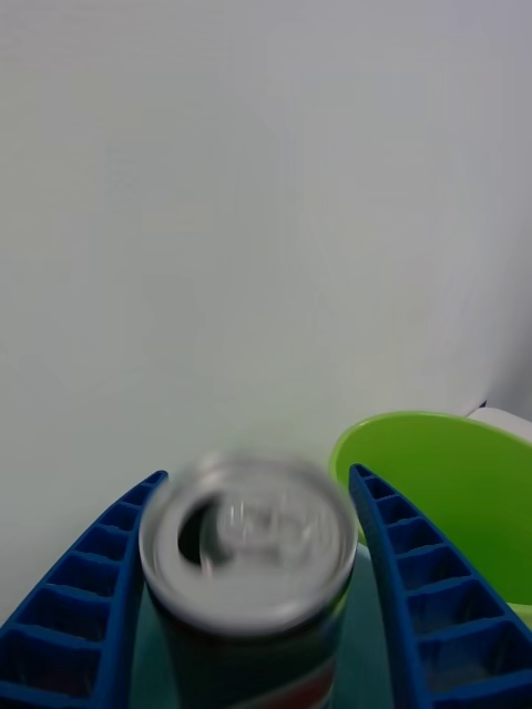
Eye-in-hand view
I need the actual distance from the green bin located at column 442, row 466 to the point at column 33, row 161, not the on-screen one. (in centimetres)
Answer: Approximately 34cm.
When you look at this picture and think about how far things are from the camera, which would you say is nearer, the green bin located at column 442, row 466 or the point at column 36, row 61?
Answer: That's the point at column 36, row 61.
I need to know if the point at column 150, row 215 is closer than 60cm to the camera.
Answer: yes
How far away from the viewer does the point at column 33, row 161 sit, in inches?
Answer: Roughly 8in from the viewpoint.
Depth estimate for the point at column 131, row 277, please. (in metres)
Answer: About 0.24m.
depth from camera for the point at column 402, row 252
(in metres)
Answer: Roughly 0.42m from the viewpoint.
